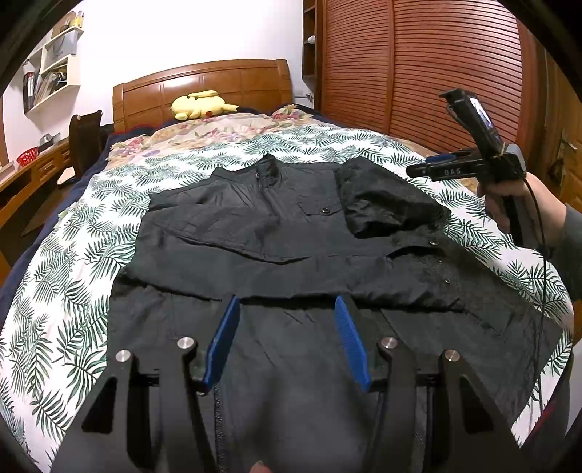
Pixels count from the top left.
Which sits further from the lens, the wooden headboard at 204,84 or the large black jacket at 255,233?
the wooden headboard
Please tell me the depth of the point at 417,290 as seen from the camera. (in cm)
22 centimeters
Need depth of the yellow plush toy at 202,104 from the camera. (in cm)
123 centimeters
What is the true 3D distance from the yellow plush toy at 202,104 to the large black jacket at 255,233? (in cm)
141 centimeters
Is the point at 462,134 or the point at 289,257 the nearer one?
the point at 289,257
